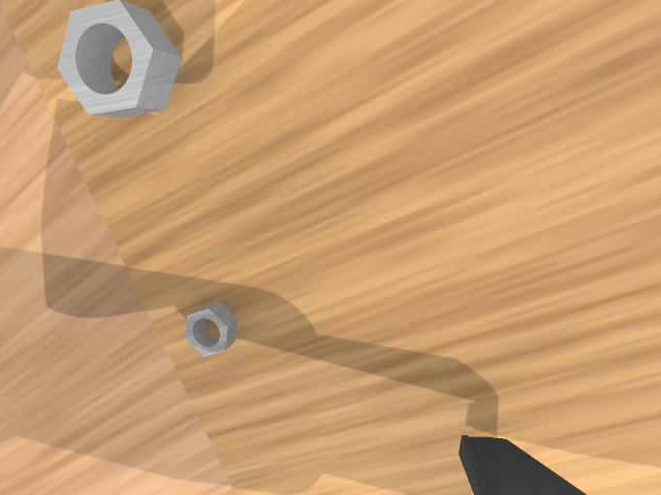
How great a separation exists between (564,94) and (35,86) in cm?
10.9

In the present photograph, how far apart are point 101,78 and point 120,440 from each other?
8.8 centimetres

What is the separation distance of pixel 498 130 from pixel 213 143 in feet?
0.179

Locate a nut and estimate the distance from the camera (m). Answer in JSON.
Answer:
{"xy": [202, 335], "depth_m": 0.109}

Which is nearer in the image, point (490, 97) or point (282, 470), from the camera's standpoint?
point (490, 97)

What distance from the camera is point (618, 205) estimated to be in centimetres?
8.6

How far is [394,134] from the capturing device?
0.092m

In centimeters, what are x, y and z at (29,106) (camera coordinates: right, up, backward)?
(-6.9, 3.3, -11.2)

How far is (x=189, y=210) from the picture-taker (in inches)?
4.18

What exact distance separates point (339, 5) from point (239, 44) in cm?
2.1

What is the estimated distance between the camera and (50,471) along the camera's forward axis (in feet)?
0.439

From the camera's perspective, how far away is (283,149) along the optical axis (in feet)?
0.322

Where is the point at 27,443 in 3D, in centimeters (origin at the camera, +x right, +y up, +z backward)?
(-8.4, -5.4, -13.4)

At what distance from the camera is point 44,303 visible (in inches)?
4.82

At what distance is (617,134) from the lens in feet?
0.274

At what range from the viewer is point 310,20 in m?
0.092
